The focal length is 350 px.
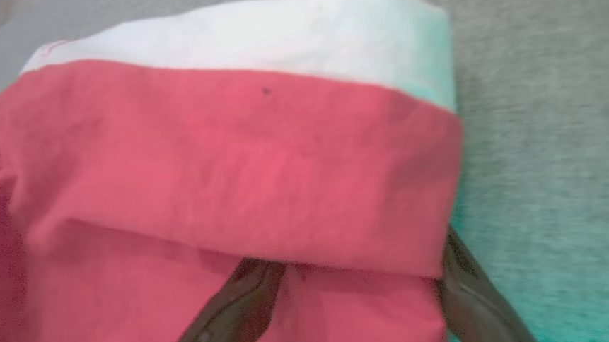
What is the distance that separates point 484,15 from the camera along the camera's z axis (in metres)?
0.097

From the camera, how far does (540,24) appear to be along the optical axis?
8.8 cm

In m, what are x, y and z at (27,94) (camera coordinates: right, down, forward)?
(-0.096, -0.026, 0.135)

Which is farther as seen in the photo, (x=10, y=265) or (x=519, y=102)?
(x=10, y=265)

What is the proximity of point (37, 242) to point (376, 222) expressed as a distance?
11.8 centimetres

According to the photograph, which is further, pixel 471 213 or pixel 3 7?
pixel 3 7

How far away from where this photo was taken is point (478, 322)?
6.5cm

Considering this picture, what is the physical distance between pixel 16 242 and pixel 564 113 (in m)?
0.179

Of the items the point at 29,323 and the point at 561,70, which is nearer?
the point at 561,70

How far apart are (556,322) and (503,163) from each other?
41mm

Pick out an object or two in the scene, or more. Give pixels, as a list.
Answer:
- red garment (217, 155)

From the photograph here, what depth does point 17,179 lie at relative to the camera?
131 millimetres

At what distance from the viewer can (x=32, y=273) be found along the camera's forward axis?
13.3 cm

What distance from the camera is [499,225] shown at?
0.269ft

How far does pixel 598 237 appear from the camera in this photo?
0.070 metres

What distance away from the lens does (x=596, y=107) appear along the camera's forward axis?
0.250 ft

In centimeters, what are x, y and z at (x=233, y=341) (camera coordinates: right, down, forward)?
(-1.5, 3.6, 7.2)

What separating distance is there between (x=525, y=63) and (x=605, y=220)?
45 millimetres
